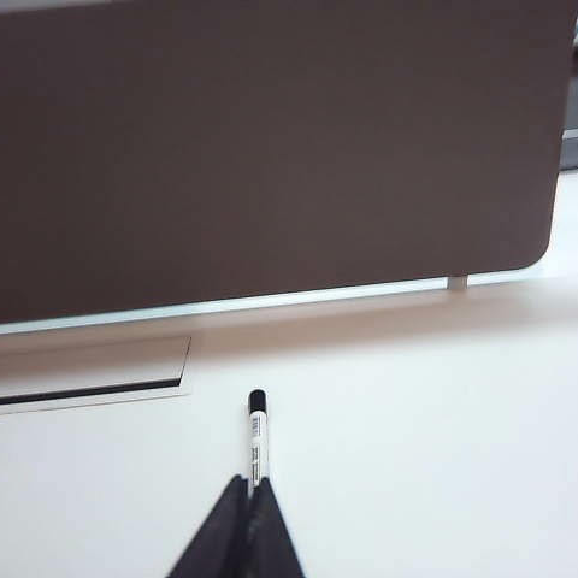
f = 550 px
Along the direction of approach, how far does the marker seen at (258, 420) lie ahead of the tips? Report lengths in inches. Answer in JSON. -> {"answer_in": 10.8}
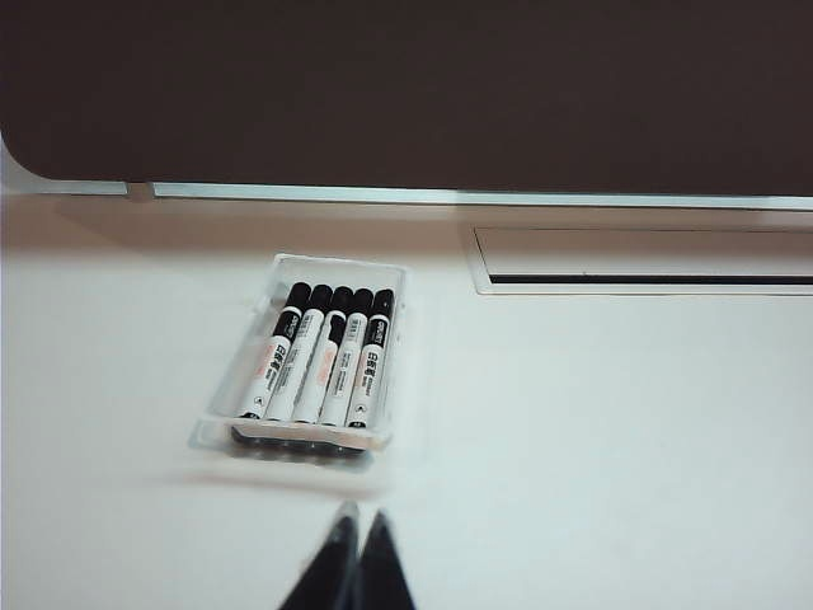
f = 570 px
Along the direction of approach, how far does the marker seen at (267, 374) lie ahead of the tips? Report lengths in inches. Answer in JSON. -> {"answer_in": 8.8}
